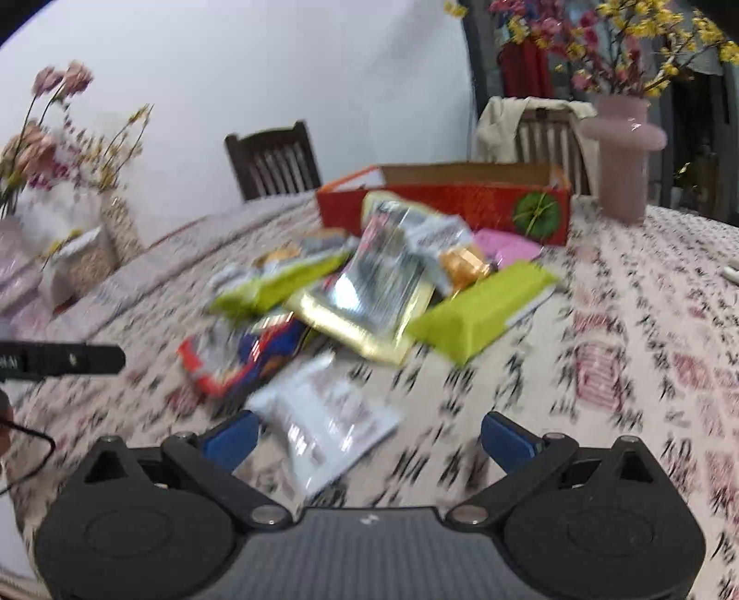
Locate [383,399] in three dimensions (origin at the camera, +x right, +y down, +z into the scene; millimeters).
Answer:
(6, 40, 201)

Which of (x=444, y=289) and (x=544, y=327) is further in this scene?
(x=444, y=289)

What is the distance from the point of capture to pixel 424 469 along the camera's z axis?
0.157m

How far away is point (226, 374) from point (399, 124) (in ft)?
6.213

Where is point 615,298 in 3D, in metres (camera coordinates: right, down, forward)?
(0.214, -0.030, 0.245)

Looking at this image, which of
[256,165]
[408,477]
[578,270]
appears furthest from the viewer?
[256,165]

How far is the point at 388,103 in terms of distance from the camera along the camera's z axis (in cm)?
160.9

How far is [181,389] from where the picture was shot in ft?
0.780

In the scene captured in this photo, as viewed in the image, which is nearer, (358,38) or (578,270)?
(578,270)

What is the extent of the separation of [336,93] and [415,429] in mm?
1687

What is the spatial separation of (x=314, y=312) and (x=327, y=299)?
0.014m

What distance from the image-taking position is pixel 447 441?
16.8cm

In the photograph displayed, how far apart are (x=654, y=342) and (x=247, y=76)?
1313mm

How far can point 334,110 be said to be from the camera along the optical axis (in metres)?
1.369

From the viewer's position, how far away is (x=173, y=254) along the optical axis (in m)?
0.557

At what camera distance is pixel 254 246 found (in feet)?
1.681

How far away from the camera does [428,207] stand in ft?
1.271

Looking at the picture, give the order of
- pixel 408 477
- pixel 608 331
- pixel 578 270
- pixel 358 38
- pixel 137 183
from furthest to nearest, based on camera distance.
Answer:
pixel 358 38 → pixel 137 183 → pixel 578 270 → pixel 608 331 → pixel 408 477

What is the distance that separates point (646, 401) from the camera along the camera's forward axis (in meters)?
0.155

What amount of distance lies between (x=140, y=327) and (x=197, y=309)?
0.087 meters

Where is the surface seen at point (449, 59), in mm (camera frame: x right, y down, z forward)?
(420, -1486, 1391)

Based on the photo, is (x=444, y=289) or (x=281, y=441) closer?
(x=281, y=441)

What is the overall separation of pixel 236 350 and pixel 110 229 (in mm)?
599
